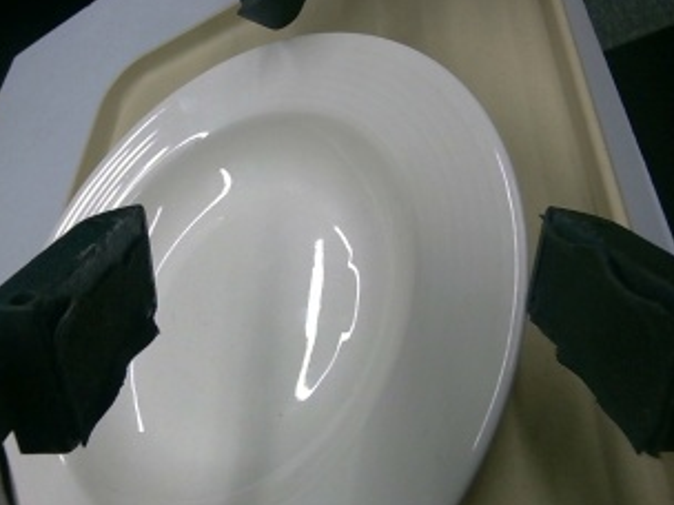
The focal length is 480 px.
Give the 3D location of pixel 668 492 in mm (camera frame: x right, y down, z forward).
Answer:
(72, 53, 109)

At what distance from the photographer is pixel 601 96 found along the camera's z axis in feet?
0.520

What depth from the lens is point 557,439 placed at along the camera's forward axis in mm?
123

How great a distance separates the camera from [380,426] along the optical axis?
11.8 cm

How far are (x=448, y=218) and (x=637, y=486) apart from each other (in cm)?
7.4

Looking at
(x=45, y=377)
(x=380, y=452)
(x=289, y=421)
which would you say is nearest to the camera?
(x=45, y=377)

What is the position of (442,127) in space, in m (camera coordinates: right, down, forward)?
(0.030, -0.035, 0.138)

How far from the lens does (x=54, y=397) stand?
0.223 ft

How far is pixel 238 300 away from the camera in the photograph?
0.193m

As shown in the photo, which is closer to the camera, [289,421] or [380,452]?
[380,452]

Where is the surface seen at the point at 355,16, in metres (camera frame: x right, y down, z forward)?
(0.009, -0.117, 0.239)

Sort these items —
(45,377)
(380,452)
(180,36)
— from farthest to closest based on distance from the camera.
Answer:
(180,36) > (380,452) > (45,377)

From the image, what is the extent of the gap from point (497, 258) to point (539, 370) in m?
0.040

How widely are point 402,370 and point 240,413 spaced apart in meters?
0.076

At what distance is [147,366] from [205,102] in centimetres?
11.7

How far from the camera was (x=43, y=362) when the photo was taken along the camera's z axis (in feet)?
0.216

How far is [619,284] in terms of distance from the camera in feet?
0.255

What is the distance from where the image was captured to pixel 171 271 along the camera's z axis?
0.216 meters

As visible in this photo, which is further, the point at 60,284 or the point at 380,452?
the point at 380,452

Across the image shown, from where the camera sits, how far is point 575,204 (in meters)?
0.146

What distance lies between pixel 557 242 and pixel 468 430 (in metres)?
0.042

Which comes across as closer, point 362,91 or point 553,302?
point 553,302

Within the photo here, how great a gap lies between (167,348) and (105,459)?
48 mm
